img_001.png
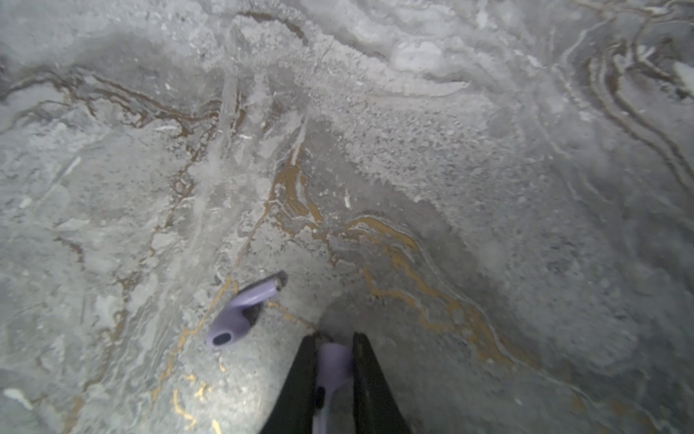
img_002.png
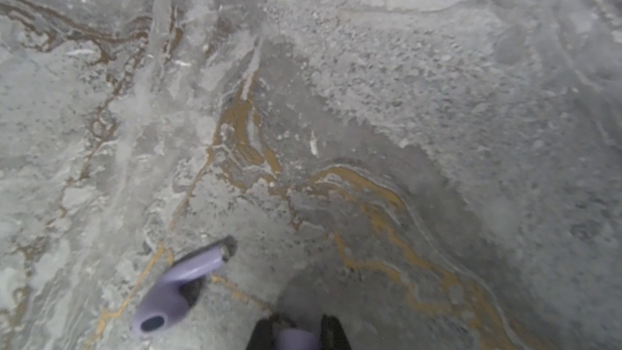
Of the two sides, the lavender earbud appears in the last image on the left.
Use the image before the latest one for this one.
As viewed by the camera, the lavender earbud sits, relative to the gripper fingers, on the left.
